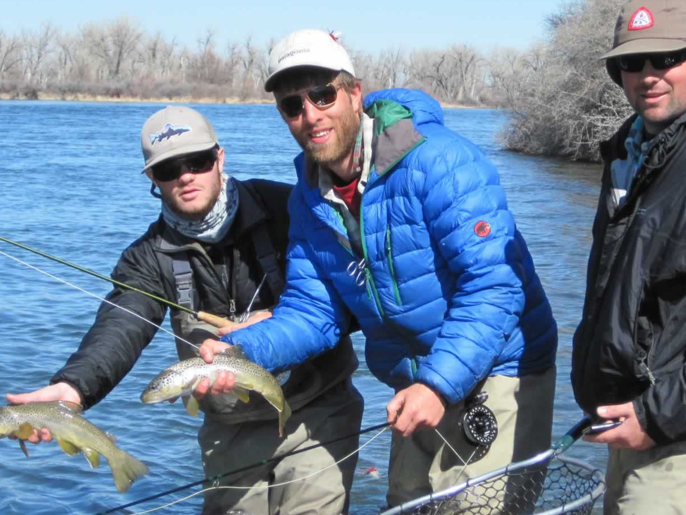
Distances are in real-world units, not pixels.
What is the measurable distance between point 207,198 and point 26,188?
17.3 metres

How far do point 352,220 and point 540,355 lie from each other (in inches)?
32.3

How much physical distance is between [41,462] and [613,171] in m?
4.99

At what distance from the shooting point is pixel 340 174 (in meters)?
3.55

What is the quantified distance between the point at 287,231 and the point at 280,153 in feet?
82.4

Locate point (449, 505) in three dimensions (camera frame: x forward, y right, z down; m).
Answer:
(3.47, 0.36, 0.83)

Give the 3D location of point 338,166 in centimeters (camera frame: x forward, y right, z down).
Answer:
(352, -2, -31)

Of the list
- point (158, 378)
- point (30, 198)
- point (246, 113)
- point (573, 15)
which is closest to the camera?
point (158, 378)

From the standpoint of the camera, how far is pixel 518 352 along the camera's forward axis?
357cm

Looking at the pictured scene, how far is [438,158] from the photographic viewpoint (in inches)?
131

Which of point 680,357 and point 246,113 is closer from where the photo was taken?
point 680,357

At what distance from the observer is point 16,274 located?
1277cm

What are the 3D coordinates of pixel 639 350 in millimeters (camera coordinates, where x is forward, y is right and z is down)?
(2865, 827, 258)

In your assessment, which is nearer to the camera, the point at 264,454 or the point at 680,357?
the point at 680,357

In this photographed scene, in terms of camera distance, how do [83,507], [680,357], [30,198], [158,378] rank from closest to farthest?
[680,357] → [158,378] → [83,507] → [30,198]

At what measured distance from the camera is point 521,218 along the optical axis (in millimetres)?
17119

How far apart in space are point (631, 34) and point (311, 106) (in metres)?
1.09

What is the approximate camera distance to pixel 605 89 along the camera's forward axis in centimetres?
2399

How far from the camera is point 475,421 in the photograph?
352 cm

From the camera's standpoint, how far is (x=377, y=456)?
6610mm

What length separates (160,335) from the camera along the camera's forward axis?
1010 cm

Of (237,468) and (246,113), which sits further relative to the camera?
(246,113)

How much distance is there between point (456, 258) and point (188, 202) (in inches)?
45.0
